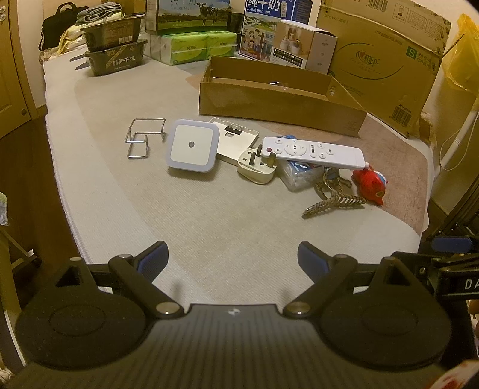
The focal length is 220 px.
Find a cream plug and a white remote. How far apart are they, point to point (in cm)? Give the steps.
Cream plug: pixel (257, 165), depth ≈ 29.1 cm
White remote: pixel (311, 151), depth ≈ 28.2 cm
Offset across the image ≈ 7.5 cm
Depth offset = 29.1 − 28.2 = 0.9 cm
Straight-line distance = √(offset across the image² + depth offset²) = √(7.5² + 0.9²) = 7.6 cm
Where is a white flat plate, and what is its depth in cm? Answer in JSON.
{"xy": [236, 138], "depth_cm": 35.2}
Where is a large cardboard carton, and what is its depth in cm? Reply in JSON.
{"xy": [383, 62], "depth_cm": 43.7}
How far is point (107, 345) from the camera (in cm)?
3.9
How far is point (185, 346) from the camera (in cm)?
4.4
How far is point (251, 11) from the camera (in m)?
0.605
